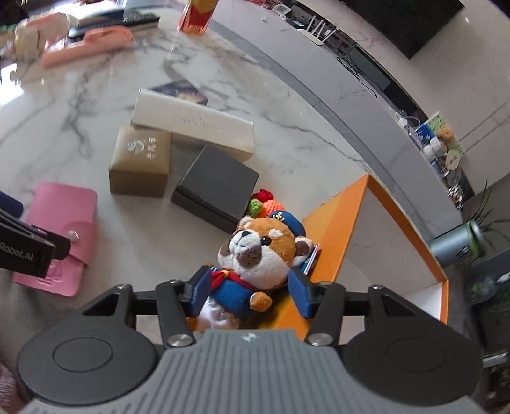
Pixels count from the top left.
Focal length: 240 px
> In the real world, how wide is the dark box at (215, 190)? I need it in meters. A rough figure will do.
0.07 meters
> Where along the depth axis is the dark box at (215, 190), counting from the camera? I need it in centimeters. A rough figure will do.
23 centimeters
